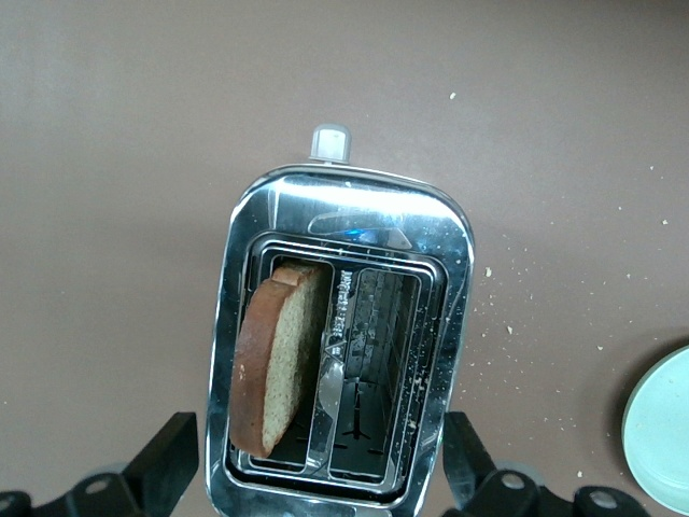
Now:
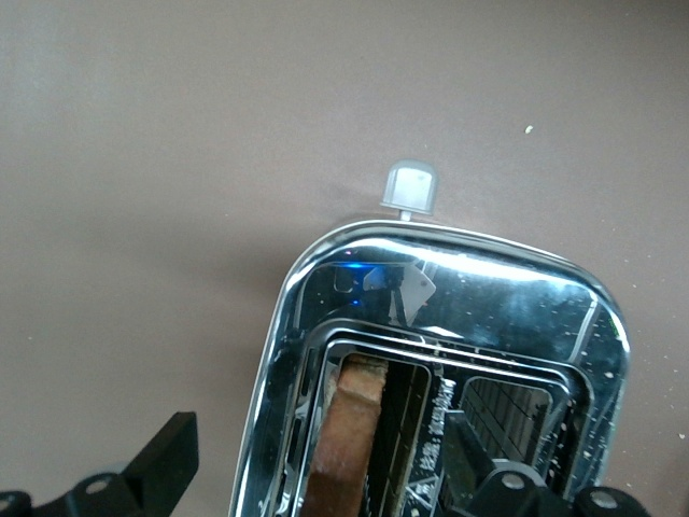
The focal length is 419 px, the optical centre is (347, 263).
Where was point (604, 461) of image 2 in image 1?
[462, 325]
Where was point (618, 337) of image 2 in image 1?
[463, 235]
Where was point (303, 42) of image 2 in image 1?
[261, 36]
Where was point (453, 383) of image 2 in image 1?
[350, 273]
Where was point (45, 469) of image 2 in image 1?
[82, 396]
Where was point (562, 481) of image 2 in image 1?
[434, 340]
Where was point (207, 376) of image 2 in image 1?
[203, 316]
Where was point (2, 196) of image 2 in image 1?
[32, 179]
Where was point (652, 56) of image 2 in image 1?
[553, 27]
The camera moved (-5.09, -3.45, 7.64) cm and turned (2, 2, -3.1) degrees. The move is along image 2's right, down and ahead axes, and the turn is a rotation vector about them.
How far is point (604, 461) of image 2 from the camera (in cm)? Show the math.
Same point in image 1: (462, 325)
Lens distortion: small
Corrected for the turn = (462, 325) rotated by (-2, -2, 3.1) degrees = (443, 345)
Shift in x = 443 − 604 = -161 px
Pixels from centre = 443 − 347 = 96 px
Depth = (focal length × move right − pixels from centre × move ahead) / shift = (419 × (-5.09) − 96 × 7.64) / (-161) = (-2132.71 − 733.44) / (-161) = -2866.15 / (-161) = 17.8 cm
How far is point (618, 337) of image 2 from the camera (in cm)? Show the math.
Same point in image 1: (463, 235)
Lens distortion: small
Corrected for the turn = (463, 235) rotated by (-2, -2, 3.1) degrees = (448, 256)
Shift in x = 448 − 618 = -170 px
Pixels from centre = 448 − 347 = 101 px
Depth = (focal length × move right − pixels from centre × move ahead) / shift = (419 × (-5.09) − 101 × 7.64) / (-170) = (-2132.71 − 771.64) / (-170) = -2904.35 / (-170) = 17.1 cm
